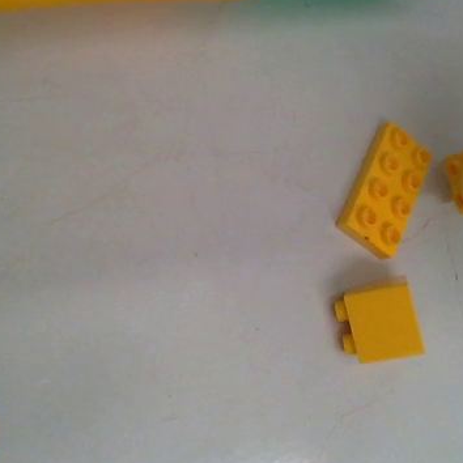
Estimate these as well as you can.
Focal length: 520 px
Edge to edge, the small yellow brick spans 3.6 centimeters.
